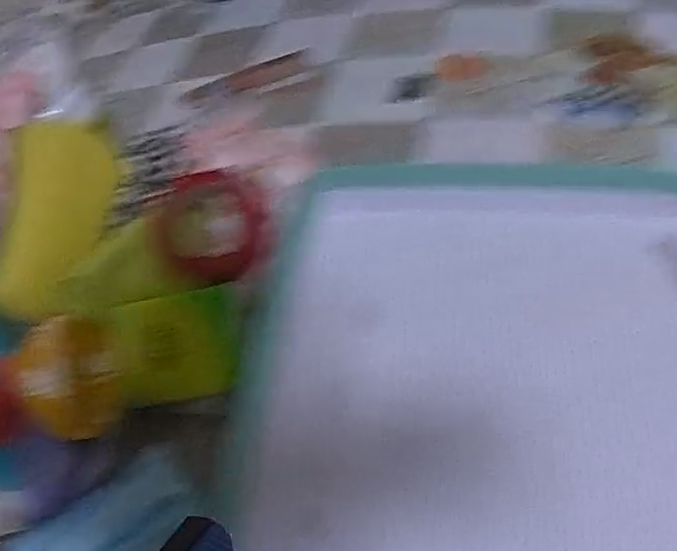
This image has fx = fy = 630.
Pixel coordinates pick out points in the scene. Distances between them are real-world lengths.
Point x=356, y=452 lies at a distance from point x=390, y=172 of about 129 mm.
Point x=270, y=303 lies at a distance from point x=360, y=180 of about 76 mm.
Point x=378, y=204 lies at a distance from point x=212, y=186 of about 81 mm.
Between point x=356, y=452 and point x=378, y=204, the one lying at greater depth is point x=378, y=204.
